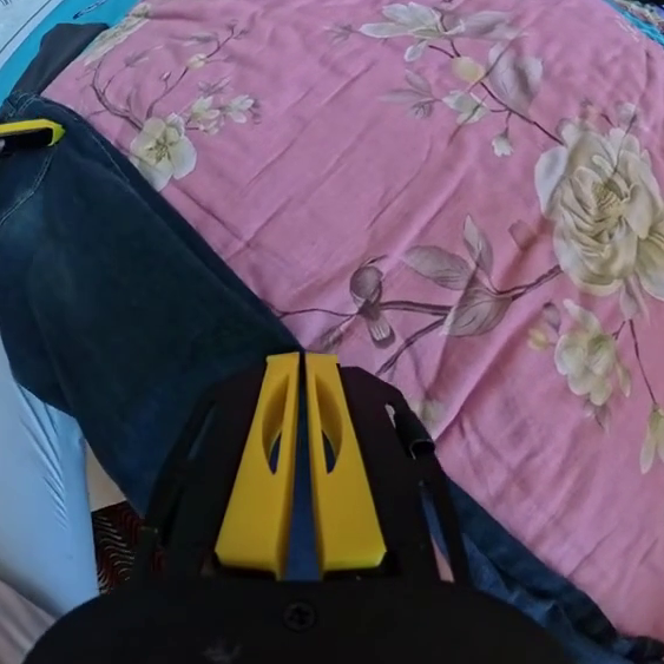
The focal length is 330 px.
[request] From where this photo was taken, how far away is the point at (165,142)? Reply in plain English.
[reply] Roughly 0.247 meters.
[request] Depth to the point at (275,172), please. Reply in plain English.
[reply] Close to 0.232 meters.
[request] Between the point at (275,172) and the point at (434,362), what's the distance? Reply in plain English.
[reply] I get 0.176 meters.
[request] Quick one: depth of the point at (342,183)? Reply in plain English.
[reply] It's about 0.227 meters away.
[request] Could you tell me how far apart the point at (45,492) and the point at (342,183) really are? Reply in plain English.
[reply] It comes to 0.415 meters.
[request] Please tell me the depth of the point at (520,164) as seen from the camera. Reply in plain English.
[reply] Depth: 0.221 meters.
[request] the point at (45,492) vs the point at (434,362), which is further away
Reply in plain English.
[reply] That would be the point at (45,492).
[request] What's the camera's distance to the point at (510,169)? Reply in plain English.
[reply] It's roughly 0.221 meters from the lens.
